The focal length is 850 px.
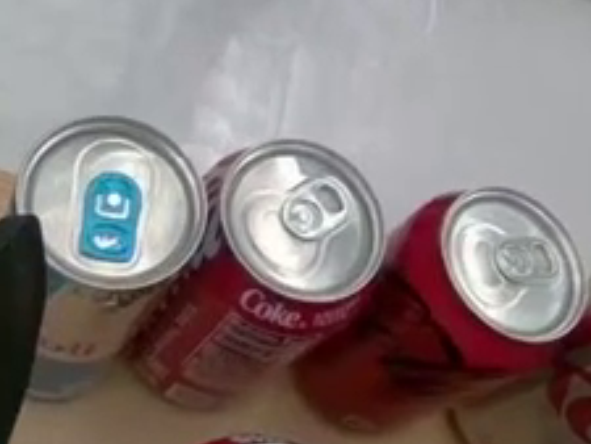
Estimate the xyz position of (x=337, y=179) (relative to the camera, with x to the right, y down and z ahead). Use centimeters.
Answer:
(1.3, -1.4, 27.1)

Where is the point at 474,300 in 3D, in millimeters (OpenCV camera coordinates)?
(56, 24, 275)

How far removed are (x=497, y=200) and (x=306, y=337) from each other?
8.3 cm

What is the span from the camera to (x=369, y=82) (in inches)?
20.22

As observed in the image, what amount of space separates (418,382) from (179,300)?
91mm

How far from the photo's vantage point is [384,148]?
1.628ft

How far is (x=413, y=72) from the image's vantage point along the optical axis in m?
0.529

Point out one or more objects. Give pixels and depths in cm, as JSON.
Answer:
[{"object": "blue-tabbed can", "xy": [111, 211], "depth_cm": 22.8}]

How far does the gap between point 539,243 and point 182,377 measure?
135 millimetres

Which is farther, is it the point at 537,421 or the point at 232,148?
the point at 232,148

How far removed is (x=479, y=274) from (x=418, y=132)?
24.2cm

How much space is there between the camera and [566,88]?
0.572 meters

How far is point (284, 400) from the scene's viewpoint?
1.193 feet

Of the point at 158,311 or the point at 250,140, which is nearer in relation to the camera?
the point at 158,311

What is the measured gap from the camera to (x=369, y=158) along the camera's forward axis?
19.27 inches

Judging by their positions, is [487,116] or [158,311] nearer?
[158,311]

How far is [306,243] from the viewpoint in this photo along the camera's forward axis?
0.850 ft

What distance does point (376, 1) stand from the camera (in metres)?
0.545
